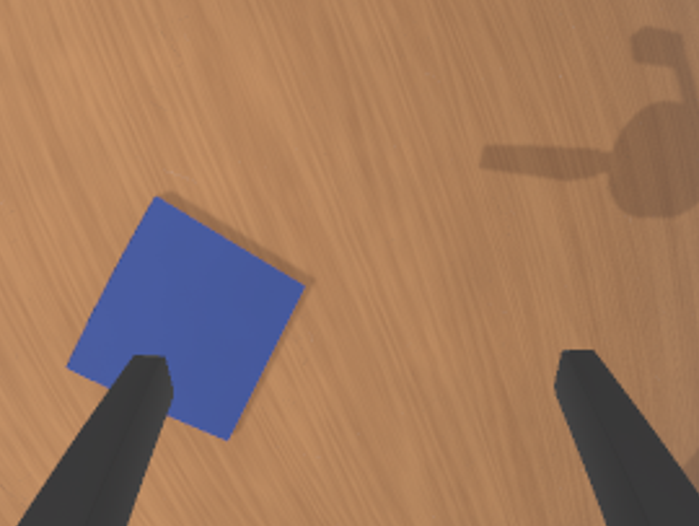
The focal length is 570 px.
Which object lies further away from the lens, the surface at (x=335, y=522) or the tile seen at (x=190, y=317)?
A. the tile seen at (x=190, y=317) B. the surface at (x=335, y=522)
B
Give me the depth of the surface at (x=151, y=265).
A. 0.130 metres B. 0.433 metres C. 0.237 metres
C
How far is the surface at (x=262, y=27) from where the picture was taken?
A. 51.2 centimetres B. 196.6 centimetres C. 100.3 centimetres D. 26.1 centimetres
D
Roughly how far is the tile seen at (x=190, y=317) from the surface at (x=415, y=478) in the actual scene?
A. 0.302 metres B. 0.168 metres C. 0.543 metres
B
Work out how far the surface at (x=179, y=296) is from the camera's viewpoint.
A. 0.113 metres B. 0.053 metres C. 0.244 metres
C
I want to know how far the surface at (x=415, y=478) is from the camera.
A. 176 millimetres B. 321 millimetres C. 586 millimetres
B
